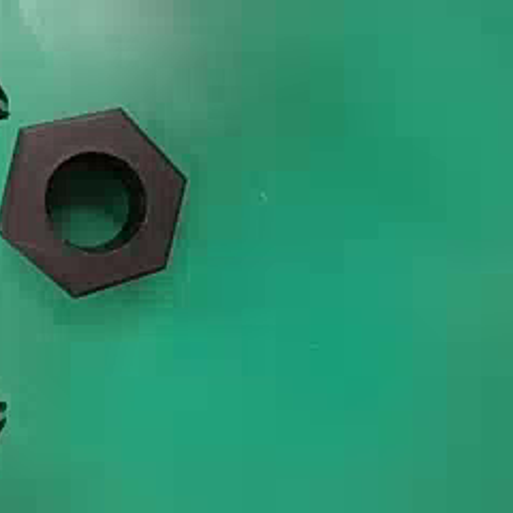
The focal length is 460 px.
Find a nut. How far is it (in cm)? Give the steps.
Pixel: (88, 270)
Edges: (70, 290), (114, 110)
Size in the image = √((114 − 70)² + (290 − 110)²) = 185 px
Real size ≈ 9.6 cm
Distance = focal length × real size / size in the image = 460 × 9.6 / 185 = 23.9 cm
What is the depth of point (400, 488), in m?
0.398
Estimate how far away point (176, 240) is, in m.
0.310
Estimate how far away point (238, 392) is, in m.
0.335
